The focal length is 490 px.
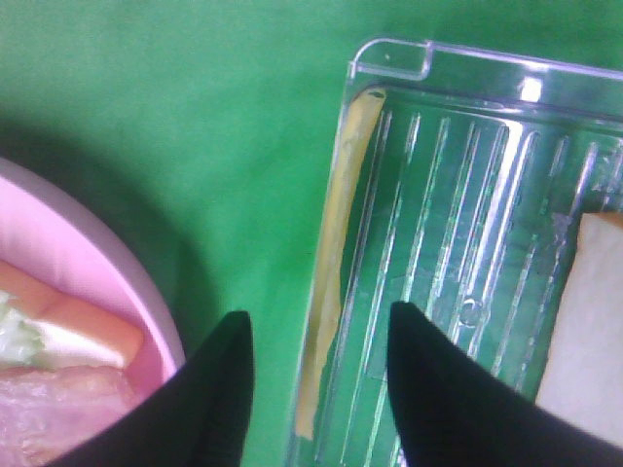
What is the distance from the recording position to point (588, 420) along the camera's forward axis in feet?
0.58

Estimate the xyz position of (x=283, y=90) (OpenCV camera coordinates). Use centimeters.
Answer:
(-1.1, -4.8, 18.6)

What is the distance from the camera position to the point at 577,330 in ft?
0.61

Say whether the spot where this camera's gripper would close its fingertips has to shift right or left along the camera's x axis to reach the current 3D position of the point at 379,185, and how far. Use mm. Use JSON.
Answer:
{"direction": "right", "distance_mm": 27}

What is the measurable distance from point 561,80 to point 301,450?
0.19 m

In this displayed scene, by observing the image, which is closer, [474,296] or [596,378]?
[596,378]

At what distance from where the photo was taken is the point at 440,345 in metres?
0.10

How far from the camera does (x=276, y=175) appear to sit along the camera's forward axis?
19.4 cm

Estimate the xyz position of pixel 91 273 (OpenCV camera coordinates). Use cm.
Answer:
(-9.0, 2.4, 20.0)

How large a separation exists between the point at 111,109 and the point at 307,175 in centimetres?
8.0

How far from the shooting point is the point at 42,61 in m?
0.19

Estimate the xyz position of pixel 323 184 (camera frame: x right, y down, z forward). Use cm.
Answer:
(0.5, -1.3, 19.4)

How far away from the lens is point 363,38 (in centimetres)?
18.0

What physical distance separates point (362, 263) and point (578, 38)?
11.5 centimetres

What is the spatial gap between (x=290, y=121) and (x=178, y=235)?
0.219 ft

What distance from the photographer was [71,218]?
6.57 inches

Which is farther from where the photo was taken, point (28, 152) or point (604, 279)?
point (28, 152)

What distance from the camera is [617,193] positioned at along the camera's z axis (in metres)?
0.19

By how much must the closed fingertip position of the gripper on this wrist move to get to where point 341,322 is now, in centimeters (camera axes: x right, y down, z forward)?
(1.3, 1.4, 8.8)

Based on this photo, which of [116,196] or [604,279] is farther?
[116,196]

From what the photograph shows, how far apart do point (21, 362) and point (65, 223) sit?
0.07 metres

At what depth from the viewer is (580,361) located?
184mm

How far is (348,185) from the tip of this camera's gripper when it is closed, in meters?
0.08

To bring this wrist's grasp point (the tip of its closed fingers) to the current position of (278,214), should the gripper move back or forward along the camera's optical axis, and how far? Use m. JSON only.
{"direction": "forward", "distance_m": 0.078}

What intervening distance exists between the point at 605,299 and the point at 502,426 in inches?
5.13
